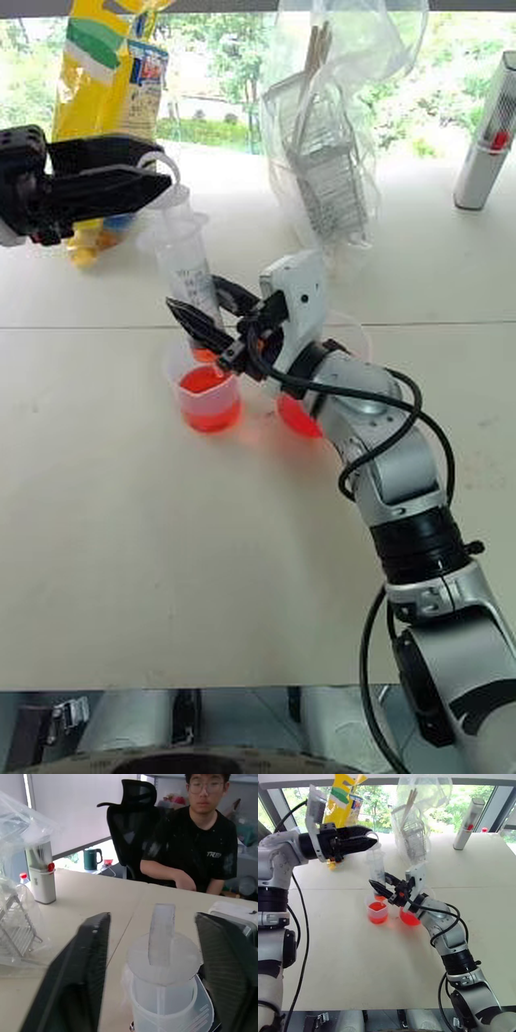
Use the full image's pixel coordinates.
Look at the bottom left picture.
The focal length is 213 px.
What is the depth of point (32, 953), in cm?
40.5
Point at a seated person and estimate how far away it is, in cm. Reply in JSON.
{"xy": [196, 844], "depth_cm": 94.6}
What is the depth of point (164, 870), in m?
0.951
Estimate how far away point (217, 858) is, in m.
0.955
